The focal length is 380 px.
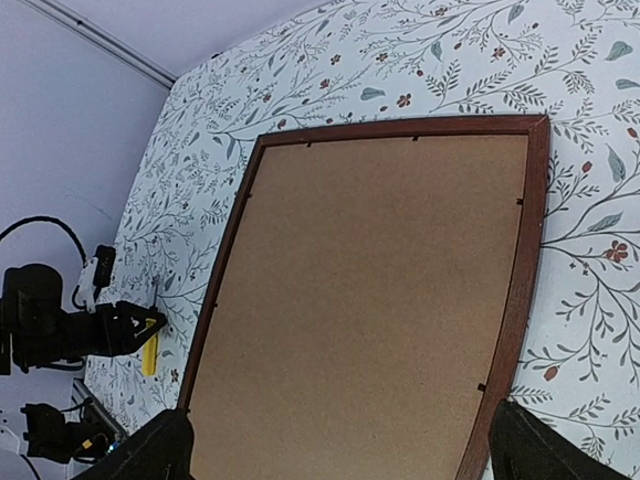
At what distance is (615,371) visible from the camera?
7.03 inches

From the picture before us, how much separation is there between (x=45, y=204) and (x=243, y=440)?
2.081 feet

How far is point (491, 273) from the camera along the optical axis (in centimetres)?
24.5

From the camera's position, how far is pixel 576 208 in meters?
0.225

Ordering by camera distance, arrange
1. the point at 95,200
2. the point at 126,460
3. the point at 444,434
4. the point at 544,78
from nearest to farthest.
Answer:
the point at 126,460 → the point at 444,434 → the point at 544,78 → the point at 95,200

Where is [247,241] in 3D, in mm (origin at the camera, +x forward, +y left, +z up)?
(419, 82, -1)

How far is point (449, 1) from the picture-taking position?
0.357m

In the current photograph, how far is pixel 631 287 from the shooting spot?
18.7 centimetres

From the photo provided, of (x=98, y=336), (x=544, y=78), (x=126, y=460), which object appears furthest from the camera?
(x=98, y=336)

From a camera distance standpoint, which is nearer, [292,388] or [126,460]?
[126,460]

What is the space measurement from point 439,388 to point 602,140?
0.224 metres

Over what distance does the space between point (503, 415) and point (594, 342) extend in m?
0.164

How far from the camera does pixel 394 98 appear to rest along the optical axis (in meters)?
0.361

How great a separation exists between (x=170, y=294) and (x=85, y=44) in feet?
2.070

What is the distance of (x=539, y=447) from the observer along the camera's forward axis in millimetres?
68

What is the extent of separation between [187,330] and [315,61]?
15.37 inches

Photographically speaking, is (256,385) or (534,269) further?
(256,385)

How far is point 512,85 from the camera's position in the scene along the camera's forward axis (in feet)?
0.931

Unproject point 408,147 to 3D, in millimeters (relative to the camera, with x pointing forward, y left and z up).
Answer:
(326, -79, 84)

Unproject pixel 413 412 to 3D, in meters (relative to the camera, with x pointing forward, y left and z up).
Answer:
(0.252, -0.068, -0.127)

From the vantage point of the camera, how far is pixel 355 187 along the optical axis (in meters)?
0.348

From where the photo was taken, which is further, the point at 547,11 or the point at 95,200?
the point at 95,200

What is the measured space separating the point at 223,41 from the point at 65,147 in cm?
40.1
